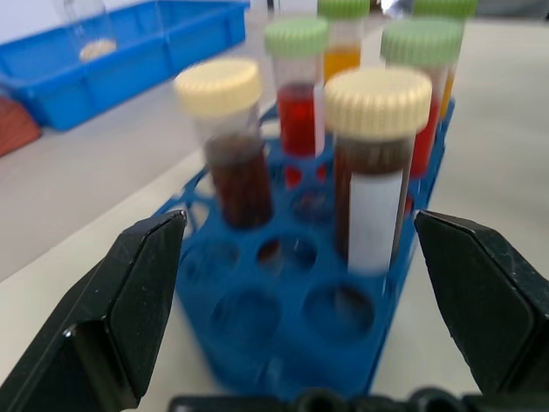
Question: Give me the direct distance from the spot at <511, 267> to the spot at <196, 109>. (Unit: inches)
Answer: Roughly 4.3 in in a straight line.

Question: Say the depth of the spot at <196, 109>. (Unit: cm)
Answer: Depth: 12.9 cm.

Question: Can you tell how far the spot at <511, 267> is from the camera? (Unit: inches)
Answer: About 2.6 in from the camera.

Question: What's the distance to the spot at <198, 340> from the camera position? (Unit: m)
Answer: Estimated at 0.131 m.

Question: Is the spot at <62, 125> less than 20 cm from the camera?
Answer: No

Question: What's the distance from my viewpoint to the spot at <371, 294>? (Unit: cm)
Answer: Maybe 13.4 cm.

